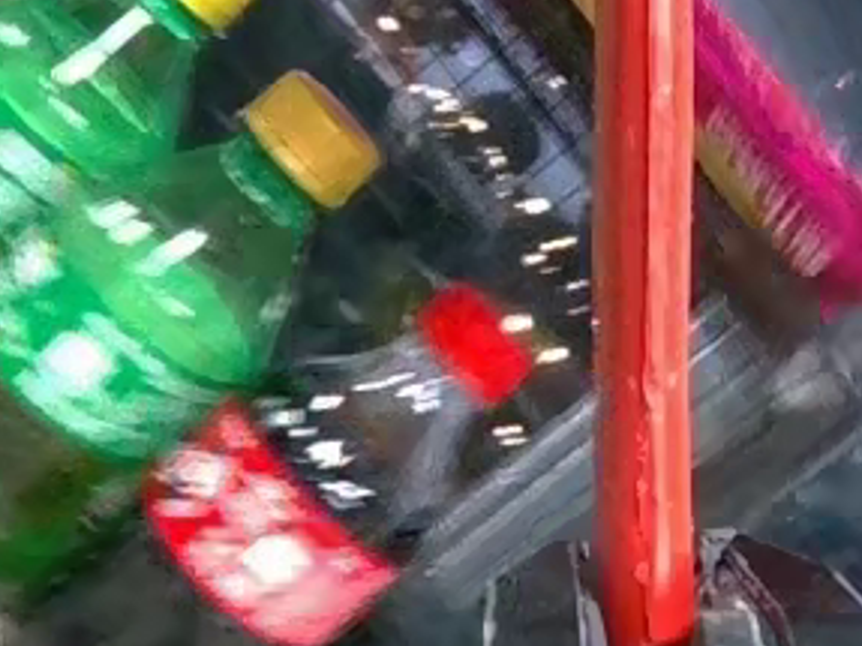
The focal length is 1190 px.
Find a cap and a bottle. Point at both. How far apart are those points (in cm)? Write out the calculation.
Cap: at (313, 139), depth: about 26.6 cm
Bottle: at (127, 310), depth: about 25.4 cm
Difference across the image: about 5.5 cm
Depth difference = 26.6 - 25.4 = 1.2 cm
Distance = sqrt(difference across the image^2 + depth difference^2) = sqrt(5.5^2 + 1.2^2) = 5.6 cm
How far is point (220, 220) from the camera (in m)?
0.27
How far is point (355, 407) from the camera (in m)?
0.27
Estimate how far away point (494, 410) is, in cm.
28.5
